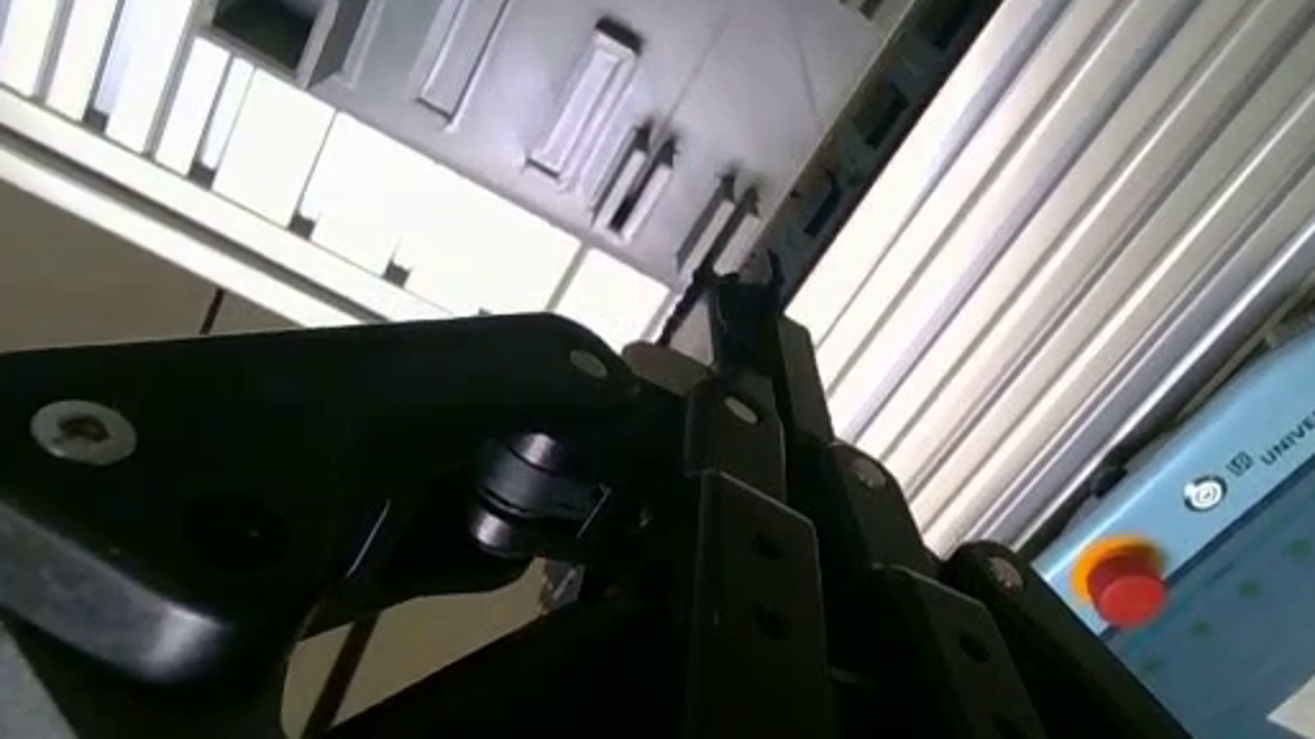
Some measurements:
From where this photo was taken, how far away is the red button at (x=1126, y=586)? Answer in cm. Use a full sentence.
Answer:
The z-distance from the camera to the red button at (x=1126, y=586) is 40.3 cm.
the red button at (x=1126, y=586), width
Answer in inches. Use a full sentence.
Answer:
Width-wise, the red button at (x=1126, y=586) comes in at 1.1 in.
